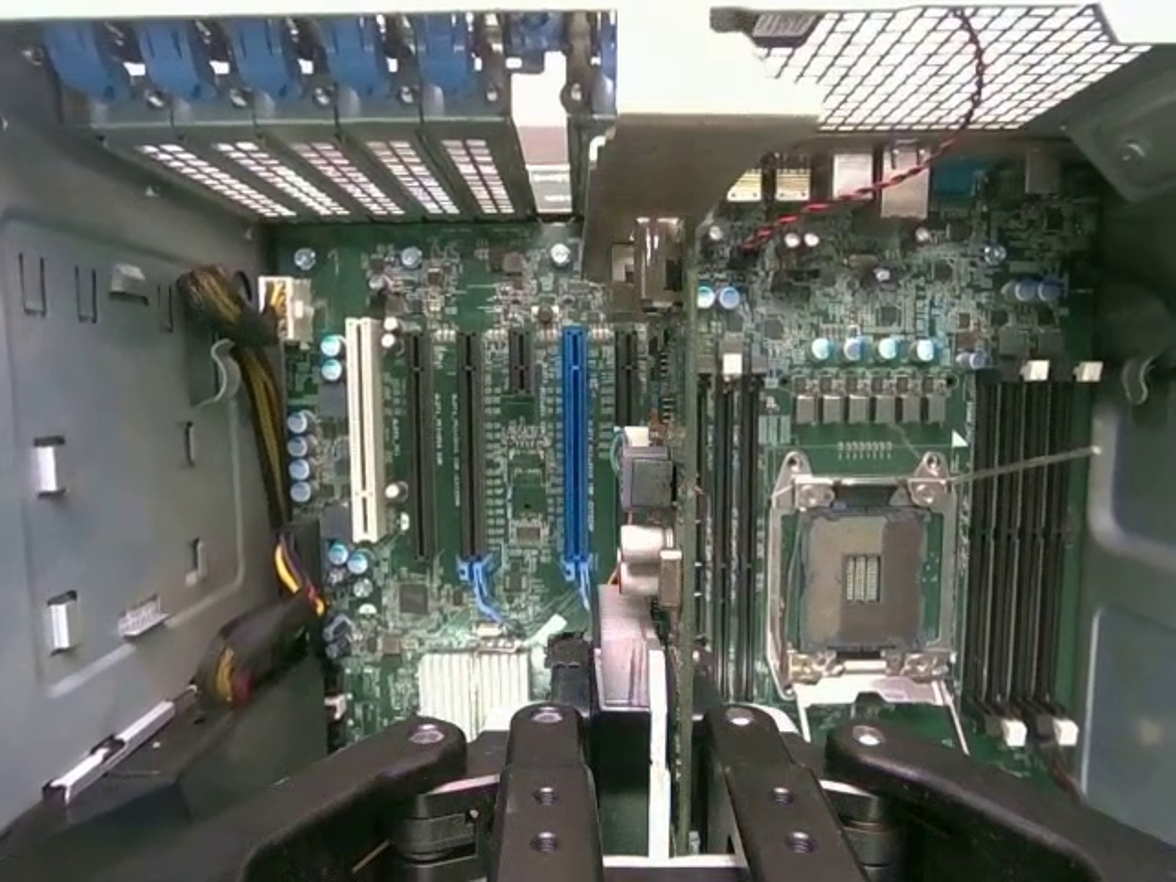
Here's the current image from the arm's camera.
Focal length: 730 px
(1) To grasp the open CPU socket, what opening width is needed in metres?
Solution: ~0.078 m
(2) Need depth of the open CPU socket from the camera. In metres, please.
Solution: ~0.292 m
